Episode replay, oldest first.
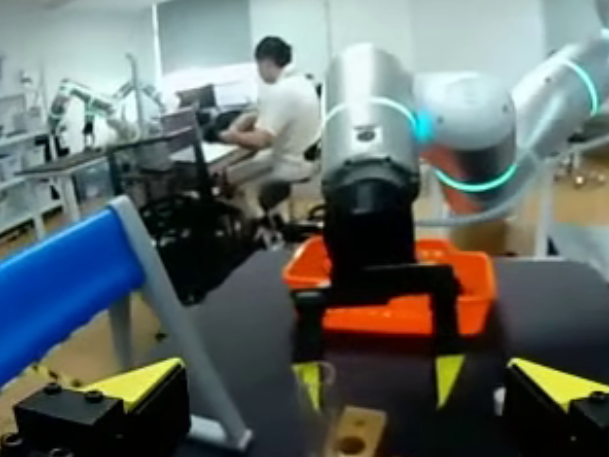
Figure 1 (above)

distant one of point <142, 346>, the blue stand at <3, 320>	Point <142, 346>.
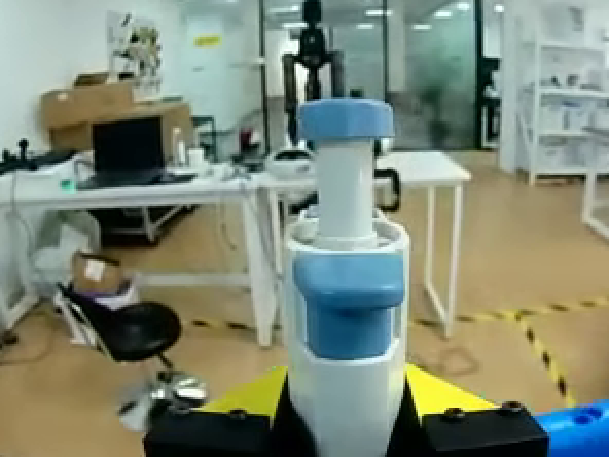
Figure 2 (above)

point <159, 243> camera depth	10.0 feet.
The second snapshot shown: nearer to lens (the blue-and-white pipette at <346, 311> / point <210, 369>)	The blue-and-white pipette at <346, 311>.
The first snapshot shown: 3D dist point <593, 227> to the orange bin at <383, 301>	9.0 feet.
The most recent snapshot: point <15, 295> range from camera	7.4 feet.
